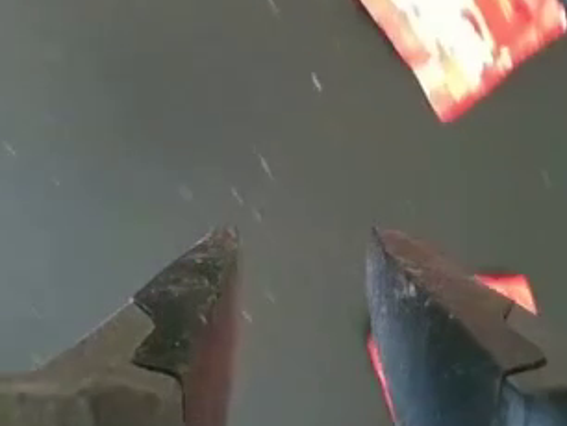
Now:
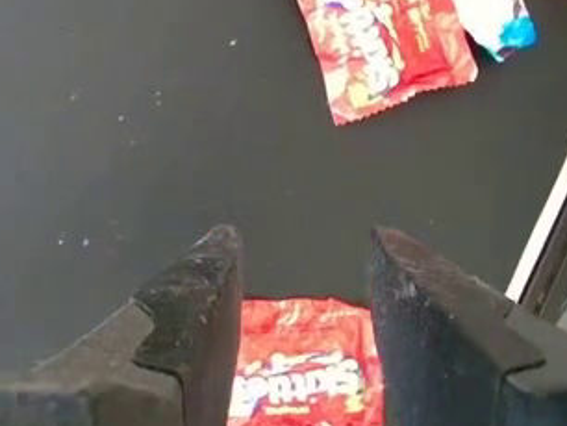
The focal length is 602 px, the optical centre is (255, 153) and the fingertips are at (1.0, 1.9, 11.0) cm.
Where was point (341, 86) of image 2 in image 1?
[437, 81]
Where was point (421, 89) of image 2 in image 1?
[516, 57]
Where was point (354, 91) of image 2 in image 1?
[452, 83]
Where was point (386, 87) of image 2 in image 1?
[481, 67]
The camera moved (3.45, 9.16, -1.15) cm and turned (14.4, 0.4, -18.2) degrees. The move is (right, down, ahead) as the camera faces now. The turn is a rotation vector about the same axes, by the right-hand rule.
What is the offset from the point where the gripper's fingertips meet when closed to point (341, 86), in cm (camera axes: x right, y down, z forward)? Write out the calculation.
Match in image 1: (437, 81)
Lens distortion: small
Corrected for the turn = (437, 81) rotated by (-14.4, -0.4, 18.2) degrees = (424, 291)
Shift in y = 291 - 86 = 205 px
Pixels from centre = 291 - 153 = 138 px
Depth = (focal length × move down - pixels from centre × move ahead) / shift = (602 × 9.16 - 138 × (-1.15)) / 205 = (5514.32 - (-158.7)) / 205 = 5673.02 / 205 = 27.7 cm
Right of the camera = (x - centre x) × depth / focal length = (341 - 255) × 27.7 / 602 = 4.0 cm
Down from the camera = (y - centre y) × depth / focal length = (86 - 153) × 27.7 / 602 = -3.1 cm
Offset = (right, down, depth) - fingertips = (4.0, -3.1, 27.7) - (1.0, 1.9, 11.0) = (3.0, -5.0, 16.7) cm
Between the fingers? no
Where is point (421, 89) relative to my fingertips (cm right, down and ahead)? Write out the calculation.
Match in image 1: (516, 57)
Lens distortion: small
Corrected for the turn = (516, 57) rotated by (-14.4, -0.4, 18.2) degrees = (506, 293)
Shift in y = 293 - 89 = 204 px
Pixels from centre = 293 - 153 = 140 px
Depth = (focal length × move down - pixels from centre × move ahead) / shift = (602 × 9.16 - 140 × (-1.15)) / 204 = (5514.32 - (-161)) / 204 = 5675.32 / 204 = 27.8 cm
Right of the camera = (x - centre x) × depth / focal length = (421 - 255) × 27.8 / 602 = 7.7 cm
Down from the camera = (y - centre y) × depth / focal length = (89 - 153) × 27.8 / 602 = -3.0 cm
Offset = (right, down, depth) - fingertips = (7.7, -3.0, 27.8) - (1.0, 1.9, 11.0) = (6.7, -4.9, 16.8) cm
Between the fingers? no
